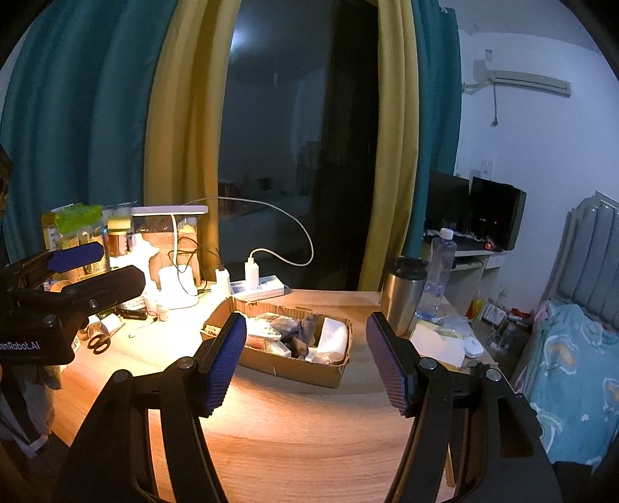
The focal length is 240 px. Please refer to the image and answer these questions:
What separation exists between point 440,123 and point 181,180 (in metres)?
1.531

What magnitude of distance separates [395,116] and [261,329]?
3.124 ft

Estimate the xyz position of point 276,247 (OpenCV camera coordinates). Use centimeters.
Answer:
(-12.6, -2.6, 102.8)

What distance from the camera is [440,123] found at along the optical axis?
121.9 cm

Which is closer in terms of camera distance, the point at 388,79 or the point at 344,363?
the point at 344,363

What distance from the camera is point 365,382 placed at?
1.223 feet

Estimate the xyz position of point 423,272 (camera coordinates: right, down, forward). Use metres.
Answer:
(0.235, 0.038, 0.434)

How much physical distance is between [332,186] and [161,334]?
2.993 feet

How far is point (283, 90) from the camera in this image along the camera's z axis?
85.9 cm

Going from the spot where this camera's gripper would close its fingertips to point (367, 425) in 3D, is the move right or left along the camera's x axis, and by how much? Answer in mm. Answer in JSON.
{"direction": "right", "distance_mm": 94}

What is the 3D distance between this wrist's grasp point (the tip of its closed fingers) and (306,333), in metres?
0.325

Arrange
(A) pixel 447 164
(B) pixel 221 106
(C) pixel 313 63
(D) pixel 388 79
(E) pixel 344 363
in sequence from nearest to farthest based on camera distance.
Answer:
1. (E) pixel 344 363
2. (B) pixel 221 106
3. (D) pixel 388 79
4. (C) pixel 313 63
5. (A) pixel 447 164

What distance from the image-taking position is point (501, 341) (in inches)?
52.25

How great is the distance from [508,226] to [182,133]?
1898 millimetres

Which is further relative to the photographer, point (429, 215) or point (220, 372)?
point (429, 215)

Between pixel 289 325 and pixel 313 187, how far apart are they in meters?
0.755

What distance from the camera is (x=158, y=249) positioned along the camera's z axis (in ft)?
1.783

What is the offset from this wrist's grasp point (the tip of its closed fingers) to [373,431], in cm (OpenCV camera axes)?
(10.1, 23.3, 14.6)

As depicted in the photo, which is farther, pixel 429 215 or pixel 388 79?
pixel 429 215

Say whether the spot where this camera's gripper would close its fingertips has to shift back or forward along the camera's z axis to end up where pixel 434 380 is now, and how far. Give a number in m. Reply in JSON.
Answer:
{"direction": "back", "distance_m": 0.061}

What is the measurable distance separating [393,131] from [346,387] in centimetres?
94.7

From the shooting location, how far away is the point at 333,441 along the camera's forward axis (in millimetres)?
264

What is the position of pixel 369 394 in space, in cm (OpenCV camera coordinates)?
(10.9, 24.2, 34.5)

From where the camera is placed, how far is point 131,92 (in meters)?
0.481

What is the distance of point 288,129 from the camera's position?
0.918 metres

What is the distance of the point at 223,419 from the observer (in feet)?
0.927

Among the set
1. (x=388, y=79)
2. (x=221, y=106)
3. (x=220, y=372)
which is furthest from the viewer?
(x=388, y=79)
